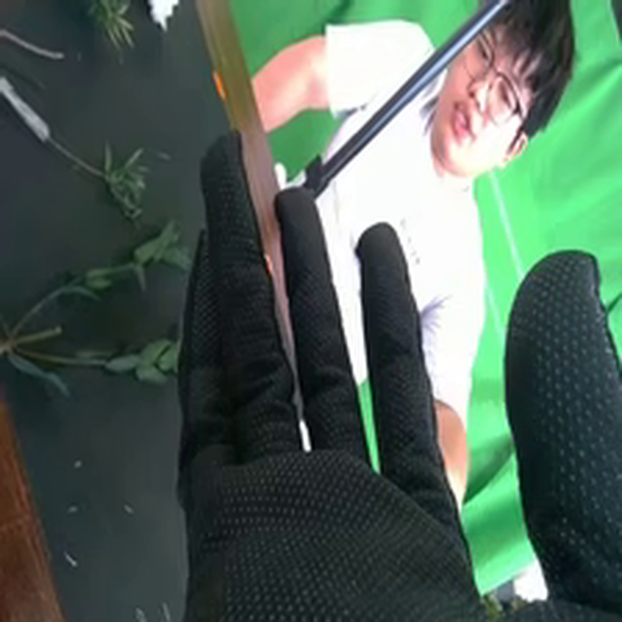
Which one is farther, camera-wise: the surface at 20,295 or the broader-leaved stem near 151,359? The broader-leaved stem near 151,359, by depth.
What depth would a depth sensor at the camera report for the surface at 217,109? Roughly 38.2 cm.
The surface at 115,520 and the surface at 179,320: which one is nearer to the camera? The surface at 115,520 is the nearer one.
Distance, the surface at 115,520 to the broader-leaved stem near 151,359? ~5.9 cm
